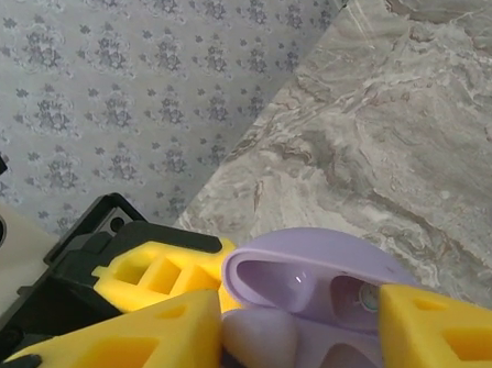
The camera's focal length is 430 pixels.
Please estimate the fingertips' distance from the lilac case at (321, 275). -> ~0.3 inches
